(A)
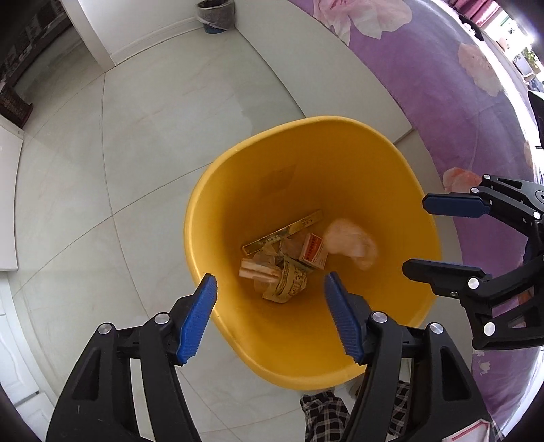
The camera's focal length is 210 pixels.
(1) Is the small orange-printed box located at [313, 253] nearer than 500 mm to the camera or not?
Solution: yep
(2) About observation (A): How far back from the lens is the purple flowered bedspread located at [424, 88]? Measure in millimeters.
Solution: 152
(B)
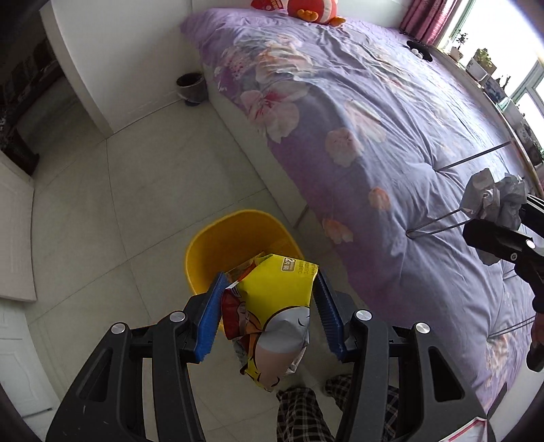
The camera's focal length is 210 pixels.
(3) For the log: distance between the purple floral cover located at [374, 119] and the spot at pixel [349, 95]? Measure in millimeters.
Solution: 86
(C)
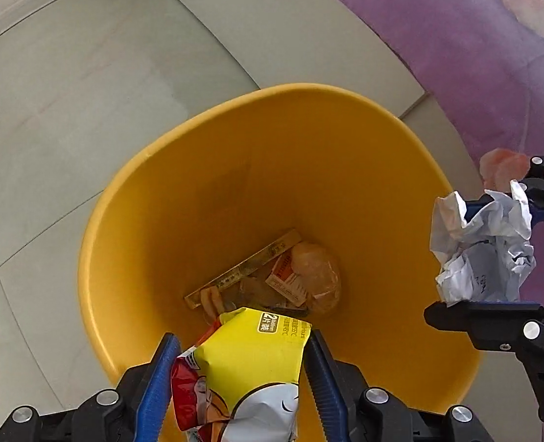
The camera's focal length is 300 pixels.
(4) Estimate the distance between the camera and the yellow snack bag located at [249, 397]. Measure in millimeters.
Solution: 78
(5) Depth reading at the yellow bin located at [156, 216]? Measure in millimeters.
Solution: 180
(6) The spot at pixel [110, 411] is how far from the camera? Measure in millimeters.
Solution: 57
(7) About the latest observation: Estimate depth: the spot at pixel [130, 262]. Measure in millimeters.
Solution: 167
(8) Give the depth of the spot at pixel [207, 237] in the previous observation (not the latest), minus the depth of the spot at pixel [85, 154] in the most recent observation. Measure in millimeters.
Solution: -84
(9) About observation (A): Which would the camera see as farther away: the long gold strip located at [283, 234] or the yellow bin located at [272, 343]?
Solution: long gold strip
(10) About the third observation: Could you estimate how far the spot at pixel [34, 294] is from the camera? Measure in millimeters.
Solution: 407
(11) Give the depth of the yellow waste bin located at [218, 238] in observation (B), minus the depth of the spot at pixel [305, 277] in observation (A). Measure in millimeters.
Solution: 109
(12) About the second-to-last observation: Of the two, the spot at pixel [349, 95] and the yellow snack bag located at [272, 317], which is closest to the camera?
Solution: yellow snack bag located at [272, 317]
